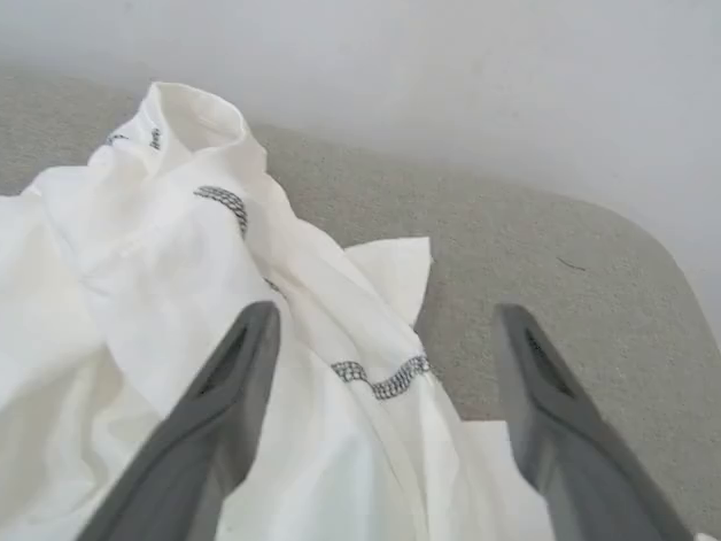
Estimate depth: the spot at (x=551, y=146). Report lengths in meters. ~0.508 meters
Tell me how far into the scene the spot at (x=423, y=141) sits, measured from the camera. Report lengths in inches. ~20.4 inches
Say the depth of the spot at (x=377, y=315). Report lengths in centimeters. ~22.3 centimeters
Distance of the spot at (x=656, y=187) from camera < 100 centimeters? Yes
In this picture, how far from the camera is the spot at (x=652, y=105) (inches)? ~18.2 inches
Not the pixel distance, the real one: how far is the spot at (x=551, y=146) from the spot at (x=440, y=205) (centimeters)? ~19.4 centimeters
